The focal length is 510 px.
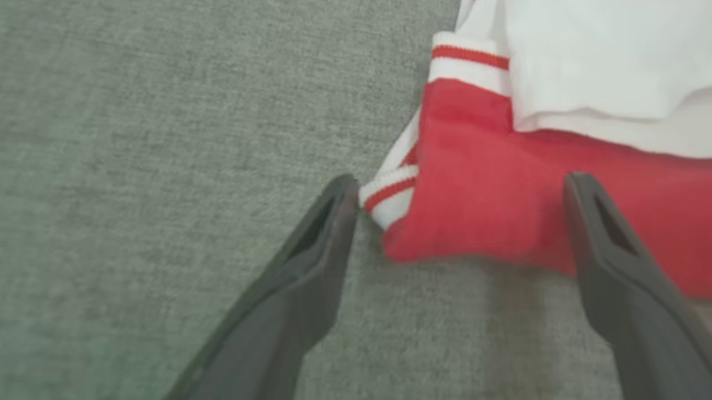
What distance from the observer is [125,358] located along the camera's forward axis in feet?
0.324

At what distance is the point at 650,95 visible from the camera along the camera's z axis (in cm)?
11.8

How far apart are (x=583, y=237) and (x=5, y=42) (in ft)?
0.441

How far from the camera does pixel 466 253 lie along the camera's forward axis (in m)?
0.115

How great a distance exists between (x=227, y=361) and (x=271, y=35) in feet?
0.309

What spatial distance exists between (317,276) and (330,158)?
0.144 ft

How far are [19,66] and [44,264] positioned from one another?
4.9cm

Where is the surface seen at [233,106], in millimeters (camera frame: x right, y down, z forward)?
(-28, -22, 126)

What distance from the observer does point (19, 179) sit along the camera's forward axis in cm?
11.2

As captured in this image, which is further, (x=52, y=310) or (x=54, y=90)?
(x=54, y=90)

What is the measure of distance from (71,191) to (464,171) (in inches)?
3.15

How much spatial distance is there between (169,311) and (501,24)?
4.25 inches

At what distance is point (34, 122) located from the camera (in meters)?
0.118

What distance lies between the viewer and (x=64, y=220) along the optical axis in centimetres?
10.9

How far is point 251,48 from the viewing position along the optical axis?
13.6 cm

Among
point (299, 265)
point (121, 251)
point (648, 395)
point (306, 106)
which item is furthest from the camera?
point (306, 106)

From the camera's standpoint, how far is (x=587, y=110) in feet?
0.379

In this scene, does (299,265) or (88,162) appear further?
(88,162)

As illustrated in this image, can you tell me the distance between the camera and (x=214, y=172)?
0.385 ft

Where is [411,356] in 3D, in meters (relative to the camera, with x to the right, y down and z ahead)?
(0.012, 0.032, 0.104)

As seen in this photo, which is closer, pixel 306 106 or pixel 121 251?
pixel 121 251

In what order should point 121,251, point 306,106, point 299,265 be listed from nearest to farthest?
point 299,265 < point 121,251 < point 306,106

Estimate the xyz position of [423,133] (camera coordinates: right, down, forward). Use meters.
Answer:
(0.016, -0.015, 0.116)
